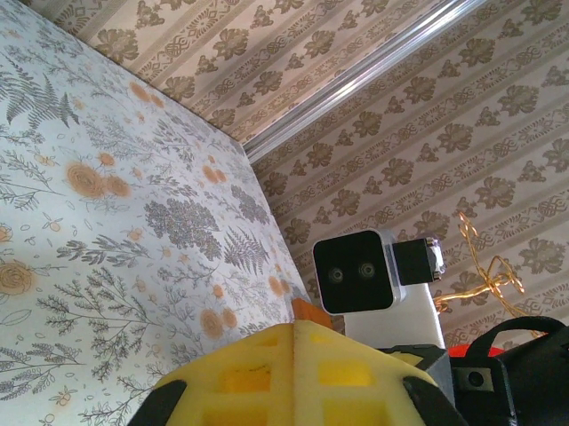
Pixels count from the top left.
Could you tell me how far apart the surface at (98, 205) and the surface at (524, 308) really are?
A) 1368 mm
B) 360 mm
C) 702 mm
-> C)
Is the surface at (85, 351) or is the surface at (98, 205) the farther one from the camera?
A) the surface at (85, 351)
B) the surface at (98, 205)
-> B)
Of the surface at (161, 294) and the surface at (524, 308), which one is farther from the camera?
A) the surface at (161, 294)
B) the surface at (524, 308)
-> B)
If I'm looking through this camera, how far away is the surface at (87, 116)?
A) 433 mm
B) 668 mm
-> A)
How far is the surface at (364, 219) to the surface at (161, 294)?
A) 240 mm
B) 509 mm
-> B)
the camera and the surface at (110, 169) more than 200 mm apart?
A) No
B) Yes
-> B)
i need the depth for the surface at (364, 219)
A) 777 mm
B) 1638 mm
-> A)
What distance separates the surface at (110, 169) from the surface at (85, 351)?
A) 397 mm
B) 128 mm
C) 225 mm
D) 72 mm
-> C)
